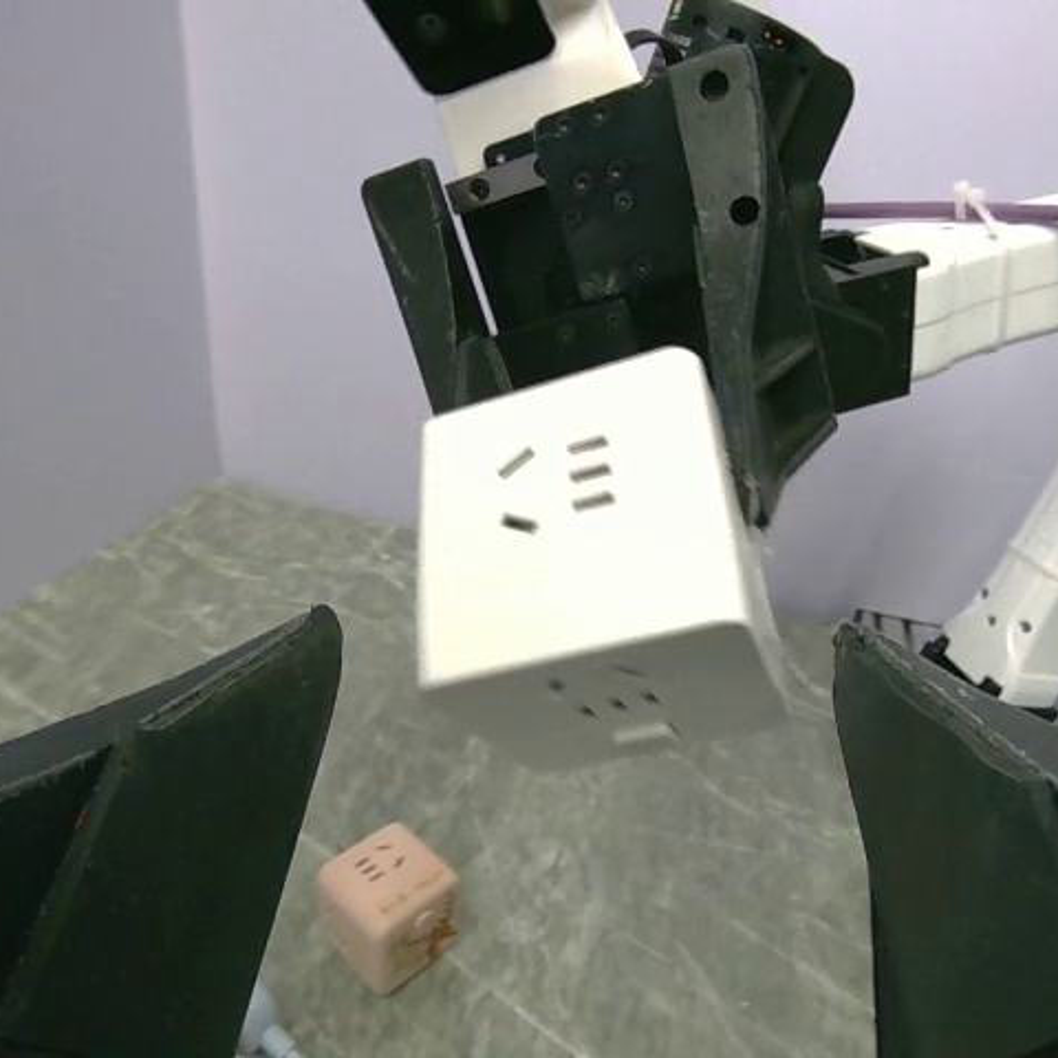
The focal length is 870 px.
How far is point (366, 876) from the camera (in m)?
0.458
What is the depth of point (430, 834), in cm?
56.0
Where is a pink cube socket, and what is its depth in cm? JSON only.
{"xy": [391, 904], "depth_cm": 44.5}
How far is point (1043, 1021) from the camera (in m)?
0.076
